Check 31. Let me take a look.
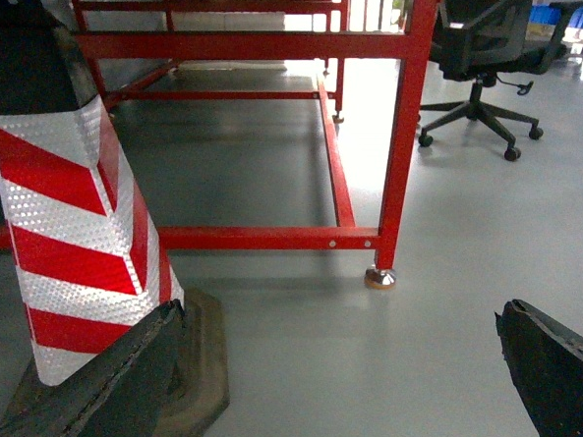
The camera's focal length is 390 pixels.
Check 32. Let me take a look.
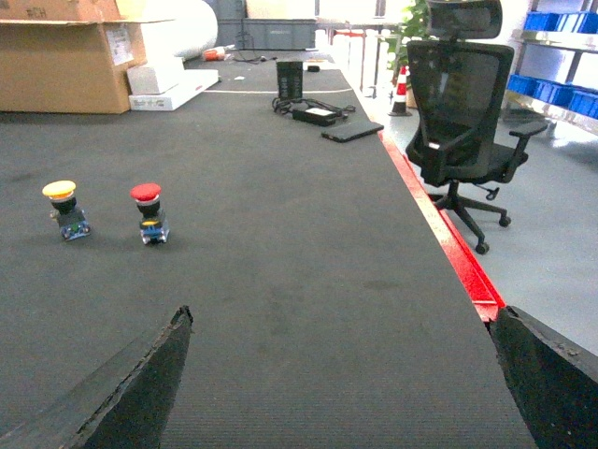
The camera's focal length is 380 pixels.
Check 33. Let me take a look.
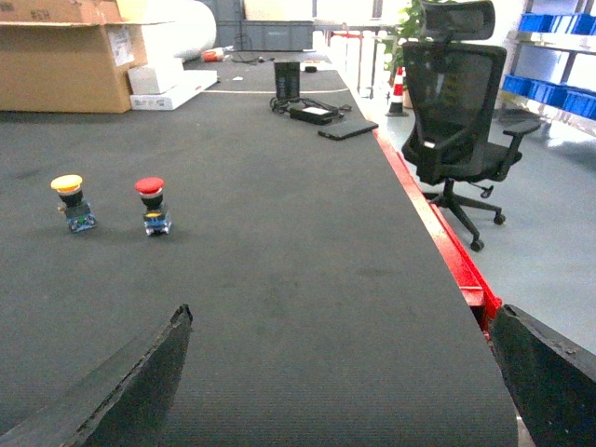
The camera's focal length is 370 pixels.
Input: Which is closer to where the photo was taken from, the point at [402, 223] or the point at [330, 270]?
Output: The point at [330, 270]
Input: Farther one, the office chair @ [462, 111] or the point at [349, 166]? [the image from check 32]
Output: The office chair @ [462, 111]
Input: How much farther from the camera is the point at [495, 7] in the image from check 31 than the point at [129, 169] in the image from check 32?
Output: 613 millimeters
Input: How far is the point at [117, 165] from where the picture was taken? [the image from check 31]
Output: 575 millimeters
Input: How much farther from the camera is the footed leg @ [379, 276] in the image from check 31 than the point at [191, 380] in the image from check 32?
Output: 604 millimeters
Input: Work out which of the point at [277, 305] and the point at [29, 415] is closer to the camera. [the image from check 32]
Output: The point at [29, 415]
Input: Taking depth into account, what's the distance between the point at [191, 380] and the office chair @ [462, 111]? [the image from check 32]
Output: 1698 millimeters
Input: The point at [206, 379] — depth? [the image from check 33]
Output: 345 millimeters
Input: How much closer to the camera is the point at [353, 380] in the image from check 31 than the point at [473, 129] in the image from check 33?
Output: 960 millimeters
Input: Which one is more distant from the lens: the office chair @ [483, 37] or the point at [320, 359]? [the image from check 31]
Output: The office chair @ [483, 37]
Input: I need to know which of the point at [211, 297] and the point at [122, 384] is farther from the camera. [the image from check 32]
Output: The point at [211, 297]
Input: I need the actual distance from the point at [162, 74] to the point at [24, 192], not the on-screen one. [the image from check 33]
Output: 679 millimeters
